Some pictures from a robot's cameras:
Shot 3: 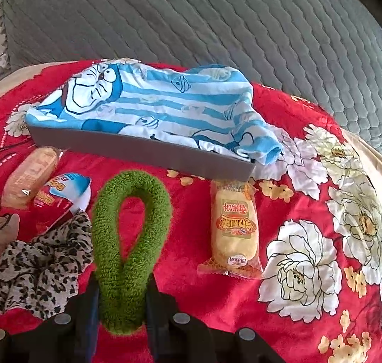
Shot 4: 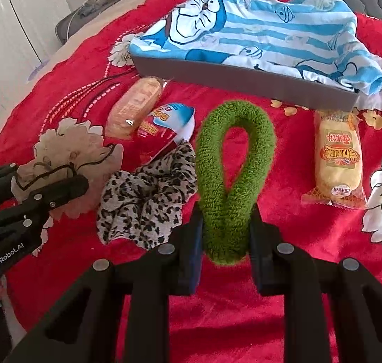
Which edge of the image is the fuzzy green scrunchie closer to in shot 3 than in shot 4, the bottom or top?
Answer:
bottom
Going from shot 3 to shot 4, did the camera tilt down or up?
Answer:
down
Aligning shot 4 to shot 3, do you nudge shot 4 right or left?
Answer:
left
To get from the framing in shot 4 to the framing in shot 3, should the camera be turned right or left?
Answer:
right
